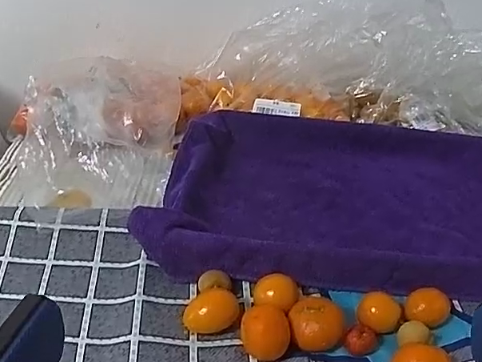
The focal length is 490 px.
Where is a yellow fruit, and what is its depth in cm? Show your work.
Position in the image: (212, 312)
Endpoints: (182, 319), (239, 304)
Span in the image = √((239 - 182)² + (319 - 304)²) = 59 px
Real span ≈ 4.3 cm
Distance = focal length · real span / span in the image = 490 · 4.3 / 59 = 35.7 cm
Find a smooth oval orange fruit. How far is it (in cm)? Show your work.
Position in the image: (265, 327)
Endpoints: (240, 333), (290, 333)
Span in the image = 290 - 240 = 50 px
Real span ≈ 3.4 cm
Distance = focal length · real span / span in the image = 490 · 3.4 / 50 = 33.3 cm
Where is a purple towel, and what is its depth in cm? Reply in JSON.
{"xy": [327, 204], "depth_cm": 46.6}
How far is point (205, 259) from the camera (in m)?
0.376
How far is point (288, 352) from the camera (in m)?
0.331
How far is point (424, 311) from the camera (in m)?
0.340
